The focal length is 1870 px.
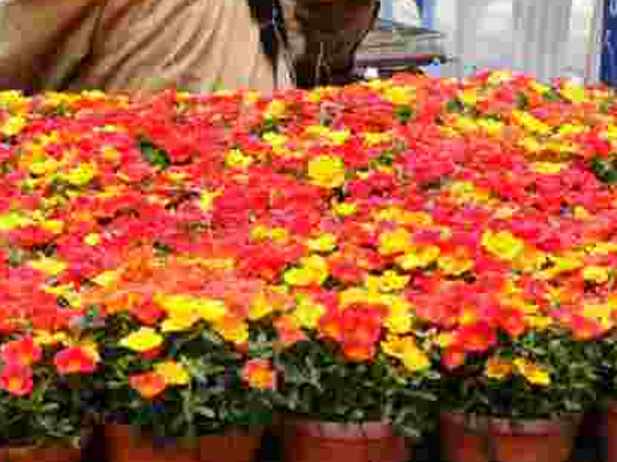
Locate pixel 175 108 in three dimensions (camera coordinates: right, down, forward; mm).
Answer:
(-249, -231, 3524)

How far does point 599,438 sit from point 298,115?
3.93 feet

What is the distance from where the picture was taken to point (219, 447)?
7.90 ft

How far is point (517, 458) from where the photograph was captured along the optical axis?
2.48 m

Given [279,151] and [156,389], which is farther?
[279,151]

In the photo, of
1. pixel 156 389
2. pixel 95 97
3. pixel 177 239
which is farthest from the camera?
pixel 95 97

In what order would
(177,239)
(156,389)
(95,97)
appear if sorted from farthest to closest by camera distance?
(95,97) > (177,239) > (156,389)

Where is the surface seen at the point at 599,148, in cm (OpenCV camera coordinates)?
(52, -15, 336)

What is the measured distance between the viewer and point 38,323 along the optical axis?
7.86 feet

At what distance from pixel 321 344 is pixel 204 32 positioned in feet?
4.59

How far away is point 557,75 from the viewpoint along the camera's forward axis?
24.1 ft

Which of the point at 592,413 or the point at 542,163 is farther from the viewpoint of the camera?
the point at 542,163

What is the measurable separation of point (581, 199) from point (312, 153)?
1.60ft

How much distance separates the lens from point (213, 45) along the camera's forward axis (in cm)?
375

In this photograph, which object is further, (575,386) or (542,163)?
(542,163)

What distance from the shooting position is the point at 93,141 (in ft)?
10.9

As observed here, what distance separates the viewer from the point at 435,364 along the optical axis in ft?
8.14

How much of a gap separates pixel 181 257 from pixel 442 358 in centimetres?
48

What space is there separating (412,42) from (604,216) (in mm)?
3518

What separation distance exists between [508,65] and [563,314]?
4995 mm

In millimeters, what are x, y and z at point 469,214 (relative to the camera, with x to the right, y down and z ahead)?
(251, -26, 2918)

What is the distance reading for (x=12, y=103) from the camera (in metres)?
3.55

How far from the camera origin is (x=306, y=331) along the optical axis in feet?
7.99
